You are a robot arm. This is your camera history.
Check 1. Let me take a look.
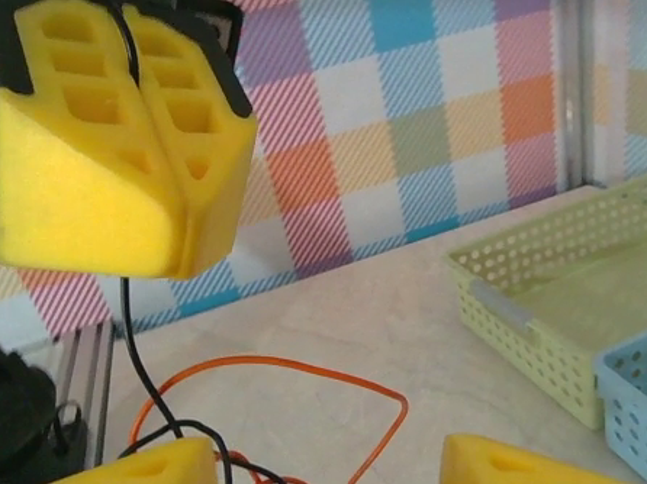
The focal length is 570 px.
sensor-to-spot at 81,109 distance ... 10.4cm
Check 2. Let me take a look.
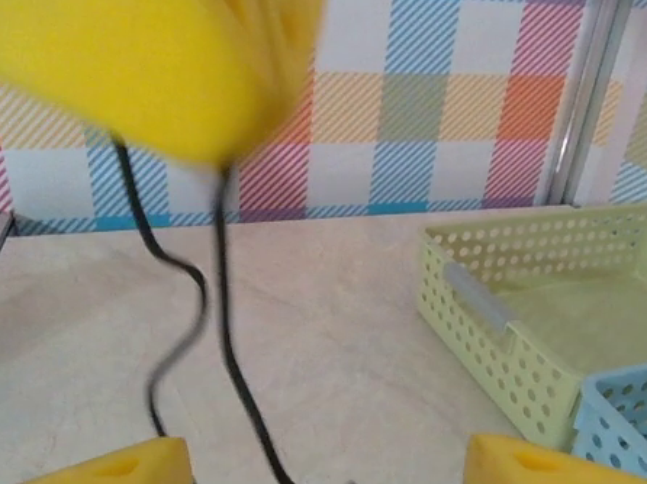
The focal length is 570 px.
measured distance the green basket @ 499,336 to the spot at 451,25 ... 44.2cm
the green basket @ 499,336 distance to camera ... 39.3cm
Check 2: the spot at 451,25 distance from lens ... 68.9cm
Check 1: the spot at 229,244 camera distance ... 11.9cm
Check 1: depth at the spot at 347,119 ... 76.7cm
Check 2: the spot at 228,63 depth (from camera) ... 6.1cm
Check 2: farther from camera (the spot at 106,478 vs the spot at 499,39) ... The spot at 499,39
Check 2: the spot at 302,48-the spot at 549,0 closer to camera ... The spot at 302,48
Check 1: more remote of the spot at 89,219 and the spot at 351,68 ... The spot at 351,68
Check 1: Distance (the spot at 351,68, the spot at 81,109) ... 67.4cm
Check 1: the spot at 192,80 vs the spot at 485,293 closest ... The spot at 192,80
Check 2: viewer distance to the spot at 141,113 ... 6.4cm
